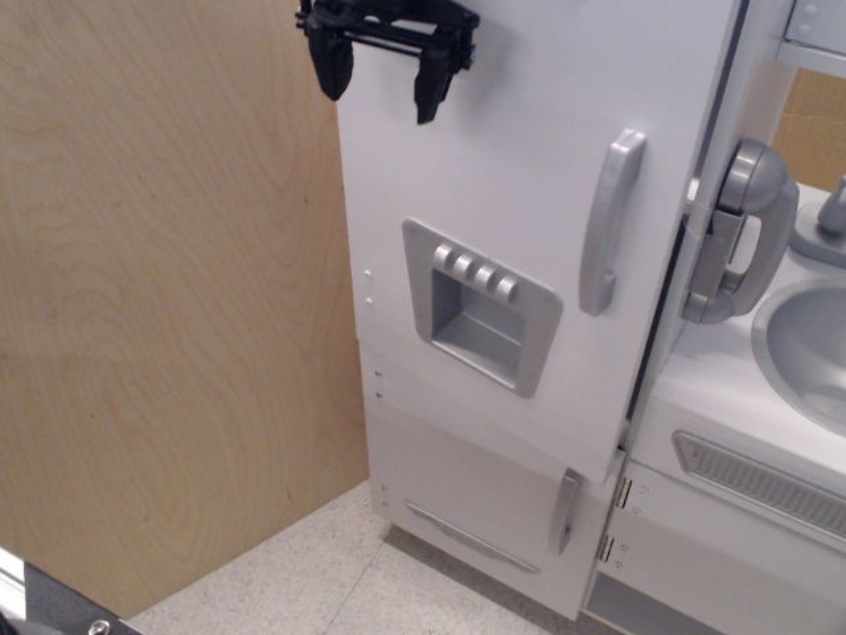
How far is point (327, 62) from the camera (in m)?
0.452
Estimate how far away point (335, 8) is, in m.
0.445
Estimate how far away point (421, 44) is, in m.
0.434
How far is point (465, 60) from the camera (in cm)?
43.3
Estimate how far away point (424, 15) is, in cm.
41.9
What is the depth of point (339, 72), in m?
0.468
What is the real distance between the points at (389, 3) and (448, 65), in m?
0.046
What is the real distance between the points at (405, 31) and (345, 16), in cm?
3.5
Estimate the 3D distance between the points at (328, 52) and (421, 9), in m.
0.059
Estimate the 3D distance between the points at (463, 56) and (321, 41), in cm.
7.9
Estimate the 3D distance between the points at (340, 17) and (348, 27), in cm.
0.9
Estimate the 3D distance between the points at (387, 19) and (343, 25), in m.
0.034
